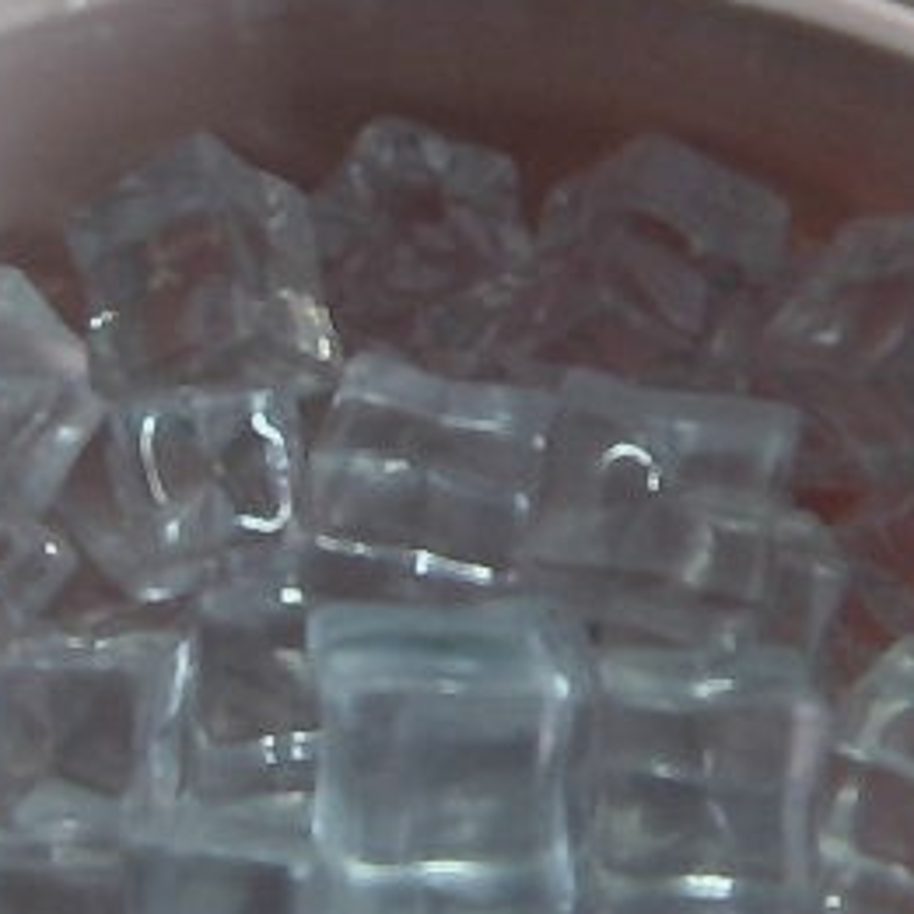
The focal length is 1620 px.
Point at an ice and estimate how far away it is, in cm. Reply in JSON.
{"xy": [194, 257], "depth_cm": 17.0}
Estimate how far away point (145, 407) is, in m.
0.170
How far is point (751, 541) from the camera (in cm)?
16.8
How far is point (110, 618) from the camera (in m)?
0.172
